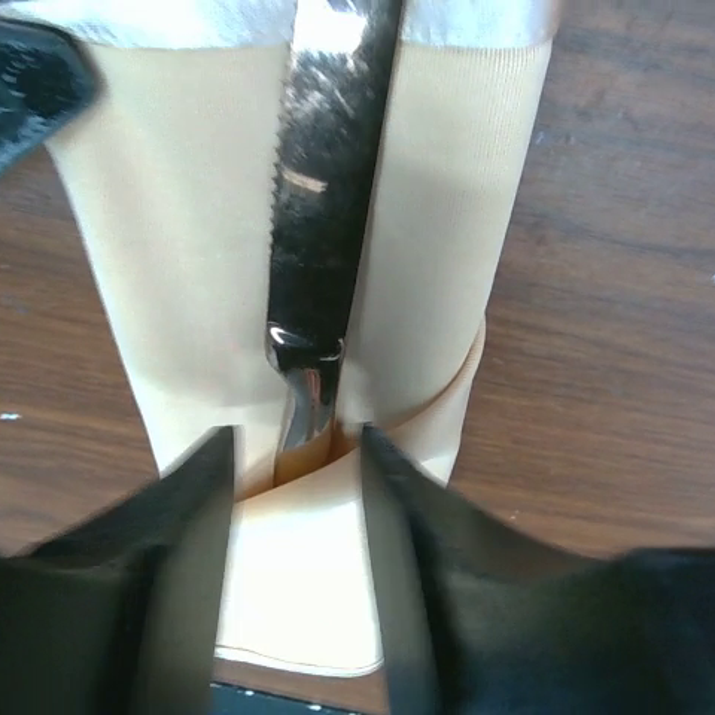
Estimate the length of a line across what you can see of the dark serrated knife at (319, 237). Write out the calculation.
Real size ≈ 1.8 cm
Endpoints: (273, 231), (361, 244)
Size in the image = √((361 − 273)² + (244 − 231)²) = 89 px
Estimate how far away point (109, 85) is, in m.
0.102
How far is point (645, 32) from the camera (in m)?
0.097
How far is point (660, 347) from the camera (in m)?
0.140
